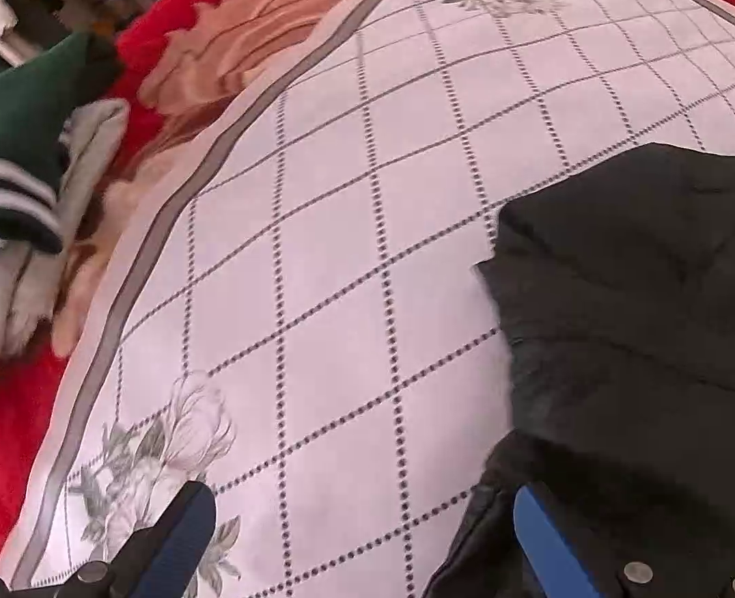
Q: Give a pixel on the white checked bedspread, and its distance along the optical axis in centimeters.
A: column 331, row 286, 20.7 centimeters
